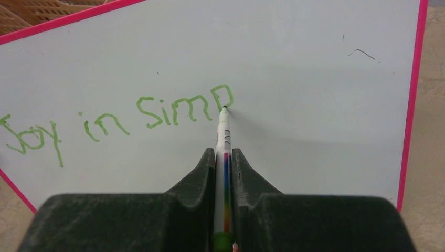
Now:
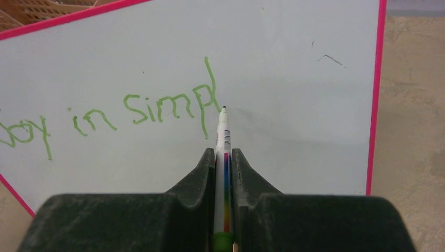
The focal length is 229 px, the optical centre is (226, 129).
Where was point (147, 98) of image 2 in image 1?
[161, 101]
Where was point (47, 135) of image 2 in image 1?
[58, 141]
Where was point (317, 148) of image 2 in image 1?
[345, 151]
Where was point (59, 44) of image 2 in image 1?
[68, 45]
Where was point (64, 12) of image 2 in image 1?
[73, 13]
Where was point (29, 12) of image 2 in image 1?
[40, 14]
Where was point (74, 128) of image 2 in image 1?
[85, 134]
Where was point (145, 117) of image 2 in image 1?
[160, 121]
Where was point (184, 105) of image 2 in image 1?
[202, 107]
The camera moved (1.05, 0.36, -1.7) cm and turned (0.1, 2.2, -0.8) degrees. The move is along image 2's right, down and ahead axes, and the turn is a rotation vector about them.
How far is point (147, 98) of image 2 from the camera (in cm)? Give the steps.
In image 1: (161, 101)
Lens distortion: small
Without the rotation = (161, 101) rotated by (-0.1, -2.2, 0.8) degrees = (152, 100)
Disparity in x = 152 - 147 = 5 px, too small to triangulate
Estimated depth ≈ 21.7 cm
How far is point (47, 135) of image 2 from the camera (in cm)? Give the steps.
In image 1: (58, 141)
Lens distortion: small
Without the rotation = (58, 141) rotated by (-0.1, -2.2, 0.8) degrees = (44, 139)
Disparity in y = 139 - 135 = 4 px, too small to triangulate
Estimated depth ≈ 23.2 cm
